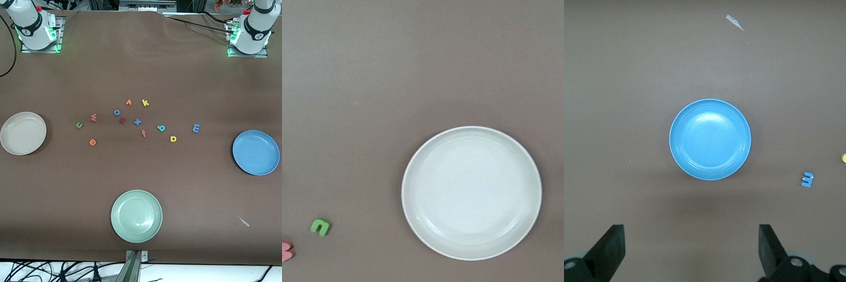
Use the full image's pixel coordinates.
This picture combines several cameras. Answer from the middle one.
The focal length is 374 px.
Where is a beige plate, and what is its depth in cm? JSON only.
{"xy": [471, 194], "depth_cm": 55.1}
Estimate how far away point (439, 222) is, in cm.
56.0
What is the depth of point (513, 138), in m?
0.536
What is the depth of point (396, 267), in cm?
58.2
